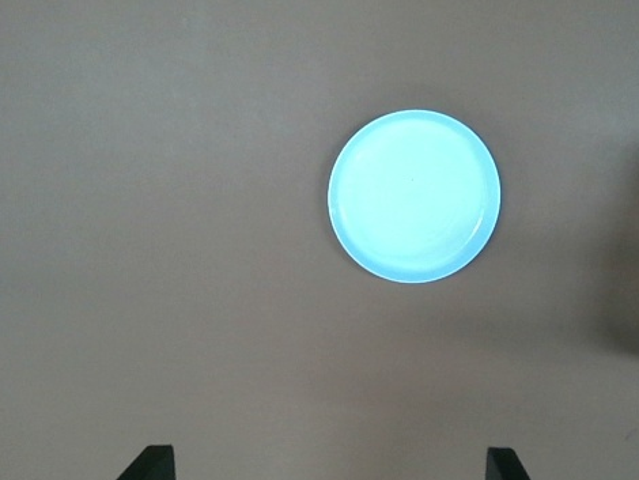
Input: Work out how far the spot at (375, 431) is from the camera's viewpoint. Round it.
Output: Approximately 0.63 meters
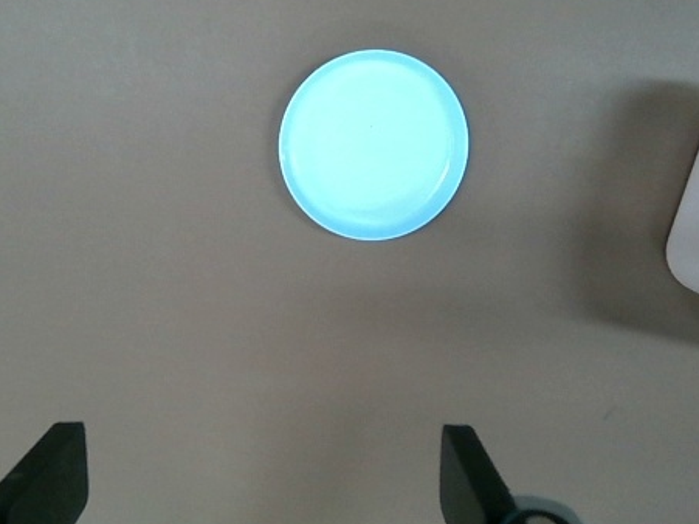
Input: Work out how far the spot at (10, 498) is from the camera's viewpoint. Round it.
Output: Approximately 0.11 meters
